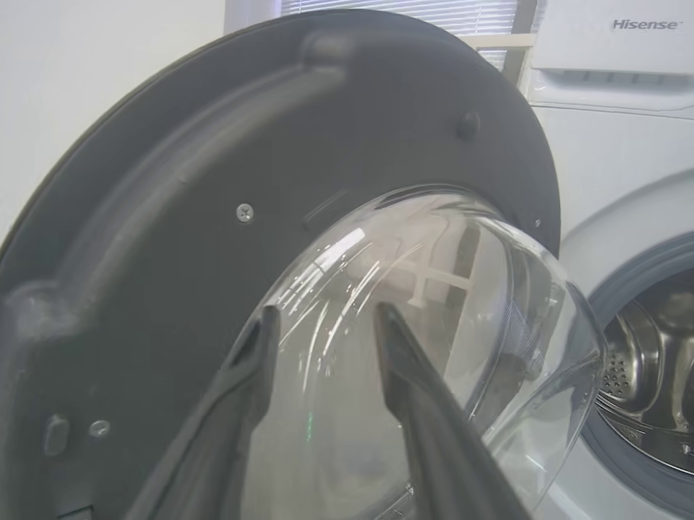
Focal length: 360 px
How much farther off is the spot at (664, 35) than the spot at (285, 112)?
approximately 0.195 m
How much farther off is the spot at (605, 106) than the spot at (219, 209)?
approximately 0.233 m
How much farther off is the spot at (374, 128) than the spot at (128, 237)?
approximately 0.032 m
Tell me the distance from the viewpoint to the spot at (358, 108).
approximately 0.124 m
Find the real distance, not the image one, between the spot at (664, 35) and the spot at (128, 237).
approximately 0.445 m
